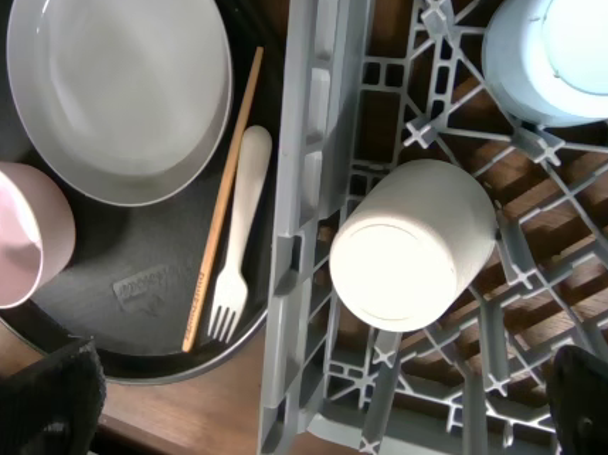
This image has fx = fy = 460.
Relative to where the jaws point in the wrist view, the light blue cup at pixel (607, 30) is 5.9 cm up.
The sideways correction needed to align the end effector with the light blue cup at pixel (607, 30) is 9.5 cm to the right.
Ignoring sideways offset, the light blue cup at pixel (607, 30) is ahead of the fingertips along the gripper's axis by 9.0 cm.
